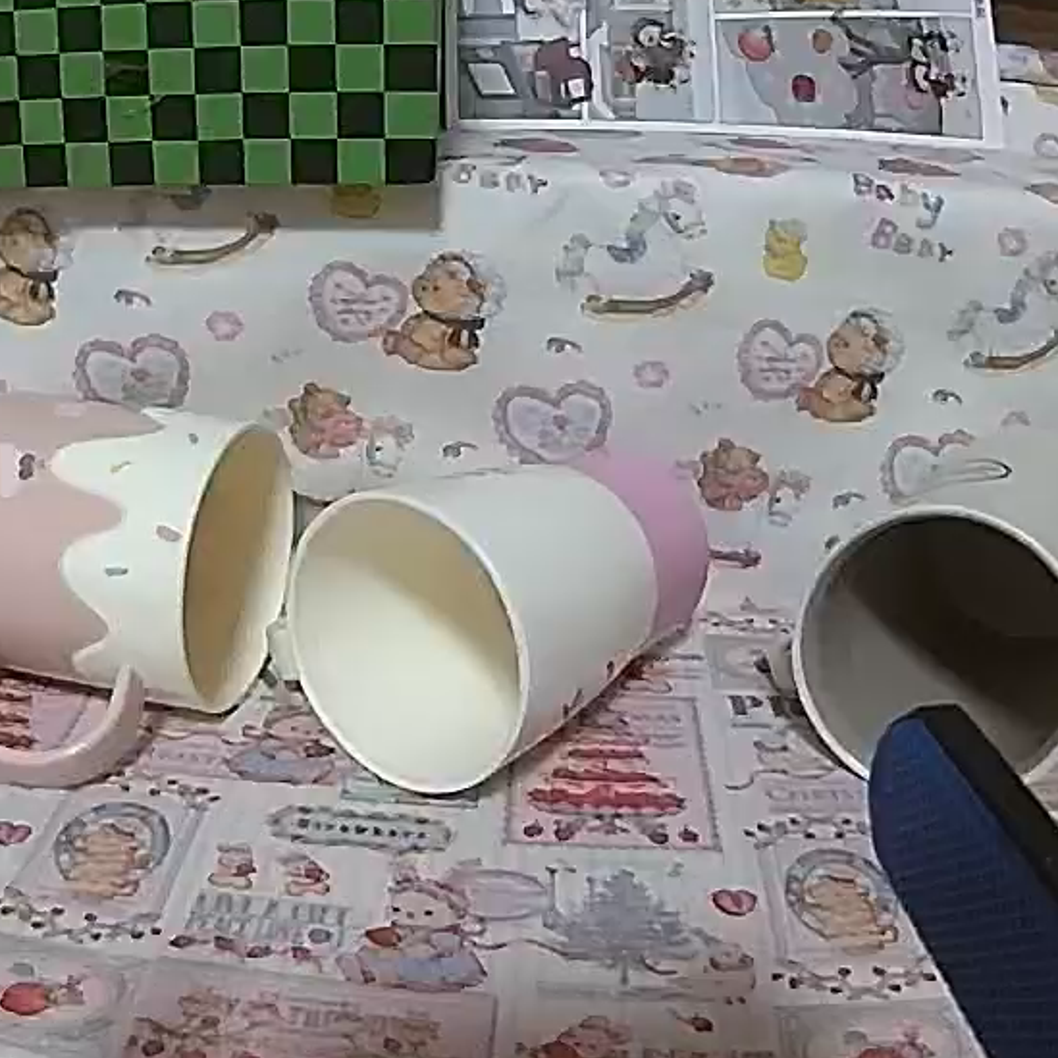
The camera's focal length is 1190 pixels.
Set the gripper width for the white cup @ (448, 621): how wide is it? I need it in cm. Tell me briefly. 6.8 centimeters, roughly.
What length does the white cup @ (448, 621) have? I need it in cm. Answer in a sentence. I'd say 11.7 centimeters.
